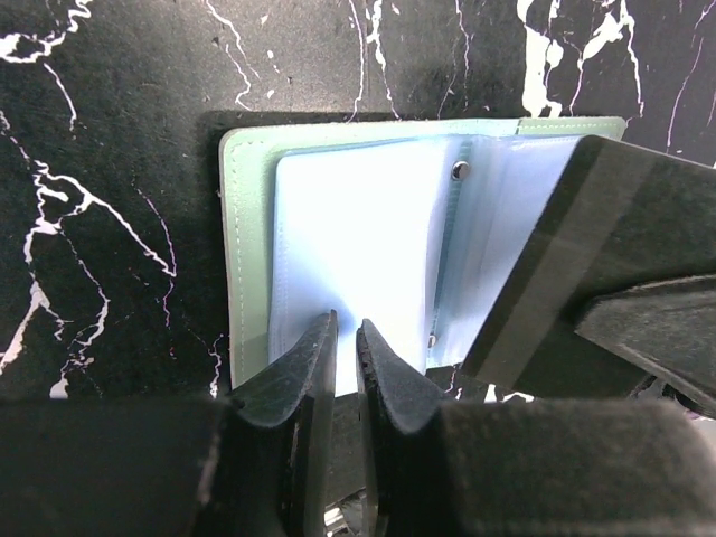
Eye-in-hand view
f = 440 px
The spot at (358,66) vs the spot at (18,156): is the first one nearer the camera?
no
